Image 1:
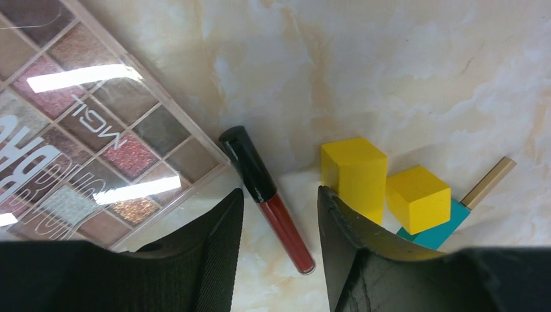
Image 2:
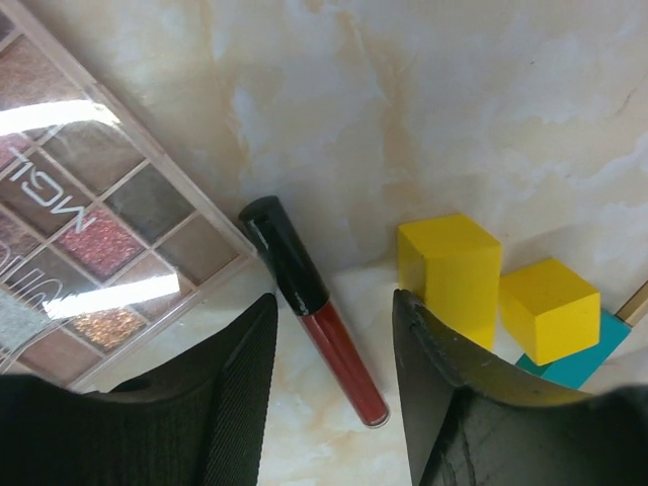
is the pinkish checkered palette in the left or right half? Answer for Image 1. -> left
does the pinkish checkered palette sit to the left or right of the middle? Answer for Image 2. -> left
